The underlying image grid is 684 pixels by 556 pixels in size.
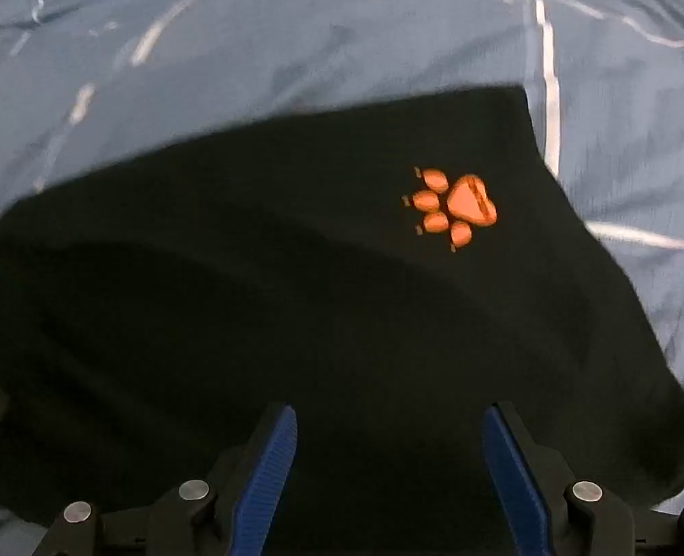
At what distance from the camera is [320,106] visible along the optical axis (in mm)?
219

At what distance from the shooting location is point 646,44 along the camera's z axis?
0.272m

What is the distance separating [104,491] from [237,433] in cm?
6.1

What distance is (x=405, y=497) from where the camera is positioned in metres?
0.126

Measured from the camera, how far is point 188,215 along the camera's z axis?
18.1 cm

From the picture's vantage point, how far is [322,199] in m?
0.183

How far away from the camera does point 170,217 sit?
0.595 ft

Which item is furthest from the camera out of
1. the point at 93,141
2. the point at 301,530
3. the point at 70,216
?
the point at 93,141

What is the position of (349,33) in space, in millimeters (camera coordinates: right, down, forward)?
(1, -159, 240)

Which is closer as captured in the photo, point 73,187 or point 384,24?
point 73,187

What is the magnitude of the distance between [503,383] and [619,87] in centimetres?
24.0

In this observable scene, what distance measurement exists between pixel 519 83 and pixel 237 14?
0.773 feet

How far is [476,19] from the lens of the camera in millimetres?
263

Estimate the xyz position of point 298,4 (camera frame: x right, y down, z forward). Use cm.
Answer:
(-4.4, -23.7, 30.7)

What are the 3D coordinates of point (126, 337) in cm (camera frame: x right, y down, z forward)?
(-8.9, 2.3, 15.6)

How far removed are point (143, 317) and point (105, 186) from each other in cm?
8.8

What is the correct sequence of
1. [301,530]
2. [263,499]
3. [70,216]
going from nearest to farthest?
[263,499], [301,530], [70,216]

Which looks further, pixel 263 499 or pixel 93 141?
pixel 93 141

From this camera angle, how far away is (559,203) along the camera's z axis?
0.621 ft

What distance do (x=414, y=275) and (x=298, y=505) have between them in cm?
9.8

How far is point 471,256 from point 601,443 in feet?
0.309

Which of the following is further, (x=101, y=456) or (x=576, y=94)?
(x=576, y=94)

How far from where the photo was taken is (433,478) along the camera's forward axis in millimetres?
127
